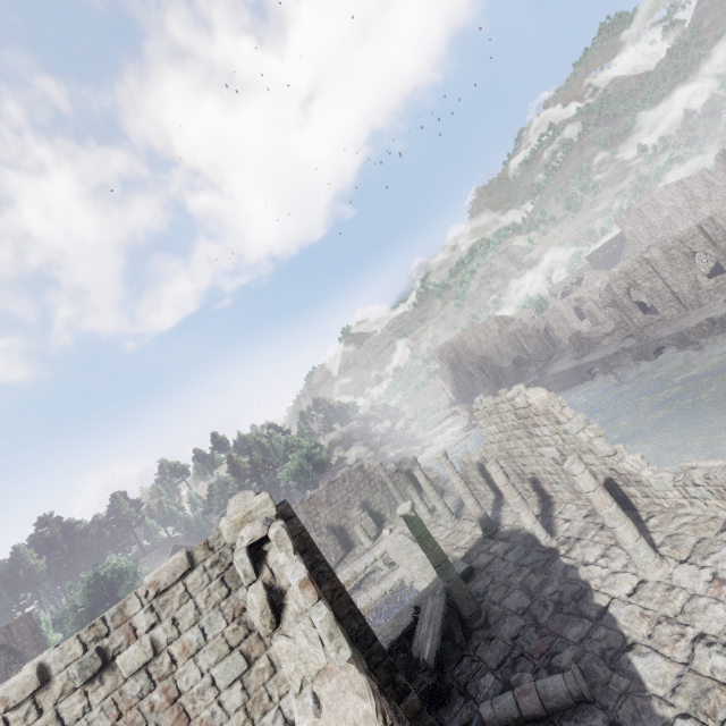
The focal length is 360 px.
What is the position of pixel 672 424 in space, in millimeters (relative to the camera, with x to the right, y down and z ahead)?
(18788, 3758, 22062)

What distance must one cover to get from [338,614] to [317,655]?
4040 millimetres

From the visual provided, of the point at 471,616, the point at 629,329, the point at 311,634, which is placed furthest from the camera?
the point at 629,329

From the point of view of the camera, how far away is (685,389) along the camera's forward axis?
25.0 meters

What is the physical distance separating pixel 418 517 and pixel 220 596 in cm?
637

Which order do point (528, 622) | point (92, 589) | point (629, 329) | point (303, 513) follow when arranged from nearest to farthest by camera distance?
point (528, 622)
point (303, 513)
point (92, 589)
point (629, 329)

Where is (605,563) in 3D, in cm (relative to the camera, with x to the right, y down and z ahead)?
(685, 566, 1027)

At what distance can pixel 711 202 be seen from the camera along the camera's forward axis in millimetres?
44375

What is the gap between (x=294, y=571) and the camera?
4133 mm

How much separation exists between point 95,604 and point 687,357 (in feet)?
185

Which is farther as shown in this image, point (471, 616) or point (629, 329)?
point (629, 329)

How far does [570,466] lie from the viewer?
366 inches

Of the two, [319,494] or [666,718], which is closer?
[666,718]

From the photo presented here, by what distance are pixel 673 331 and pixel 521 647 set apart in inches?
1288

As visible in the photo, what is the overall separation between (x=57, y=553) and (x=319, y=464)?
49.5m

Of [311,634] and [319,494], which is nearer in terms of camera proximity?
[311,634]

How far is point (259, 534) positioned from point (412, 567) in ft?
47.1

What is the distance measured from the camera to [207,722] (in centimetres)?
650

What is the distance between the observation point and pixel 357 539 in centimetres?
2612

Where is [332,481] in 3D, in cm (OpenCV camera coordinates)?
(-224, 883, 2703)

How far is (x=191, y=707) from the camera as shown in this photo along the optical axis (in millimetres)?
6516

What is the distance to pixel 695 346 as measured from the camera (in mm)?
28188

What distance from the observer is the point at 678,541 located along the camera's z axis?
9430mm
